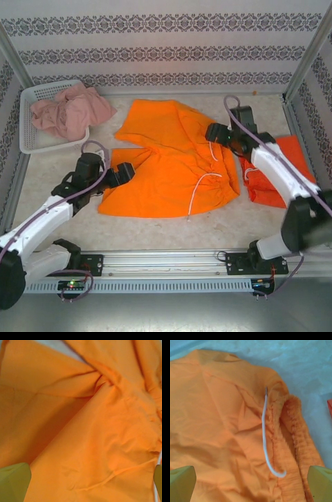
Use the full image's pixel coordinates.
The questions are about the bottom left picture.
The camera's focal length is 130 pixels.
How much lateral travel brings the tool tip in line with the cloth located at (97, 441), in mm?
right: 8 mm
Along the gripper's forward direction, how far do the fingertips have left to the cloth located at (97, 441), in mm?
128 mm
